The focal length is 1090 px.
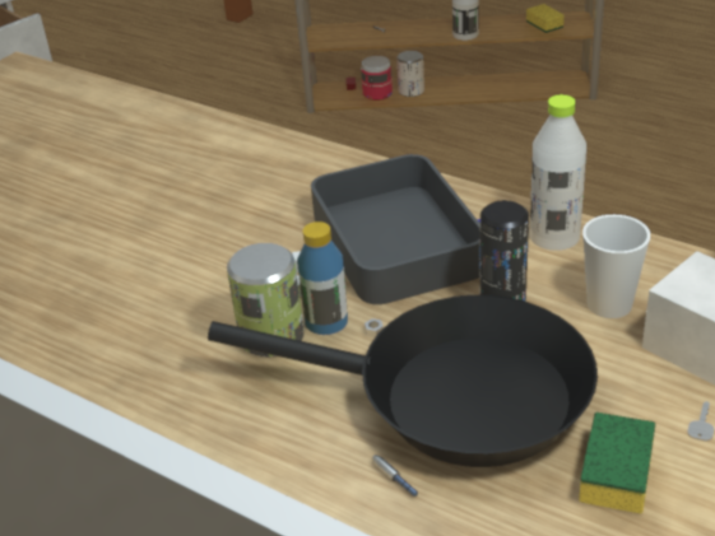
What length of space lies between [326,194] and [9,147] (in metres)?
0.527

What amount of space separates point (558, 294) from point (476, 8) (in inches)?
70.13

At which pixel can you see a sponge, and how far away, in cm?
[617,462], 100.9 cm

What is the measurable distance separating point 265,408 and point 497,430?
245 millimetres

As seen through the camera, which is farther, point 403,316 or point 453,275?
point 453,275

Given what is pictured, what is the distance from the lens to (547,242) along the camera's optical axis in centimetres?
133.4

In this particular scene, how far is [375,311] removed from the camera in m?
1.266

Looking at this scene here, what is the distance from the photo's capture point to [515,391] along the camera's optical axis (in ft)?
3.733

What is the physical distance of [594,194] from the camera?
2637 millimetres

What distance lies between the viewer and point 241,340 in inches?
44.98

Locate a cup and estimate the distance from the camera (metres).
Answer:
(613,268), 1.175 metres

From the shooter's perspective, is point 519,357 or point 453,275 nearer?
point 519,357

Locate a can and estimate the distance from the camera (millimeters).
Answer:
(265, 290), 1153 millimeters

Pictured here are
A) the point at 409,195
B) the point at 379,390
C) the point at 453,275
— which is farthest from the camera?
the point at 409,195

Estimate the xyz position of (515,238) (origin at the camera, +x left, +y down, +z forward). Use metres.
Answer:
(-0.170, -0.031, 1.167)

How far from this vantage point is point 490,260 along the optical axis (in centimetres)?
119.0

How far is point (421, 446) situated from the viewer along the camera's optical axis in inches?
41.38

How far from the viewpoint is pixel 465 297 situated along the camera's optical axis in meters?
1.205

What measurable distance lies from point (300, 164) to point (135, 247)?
10.72 inches

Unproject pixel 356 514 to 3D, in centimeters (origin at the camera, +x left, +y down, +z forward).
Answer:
(0.1, 23.3, 102.5)
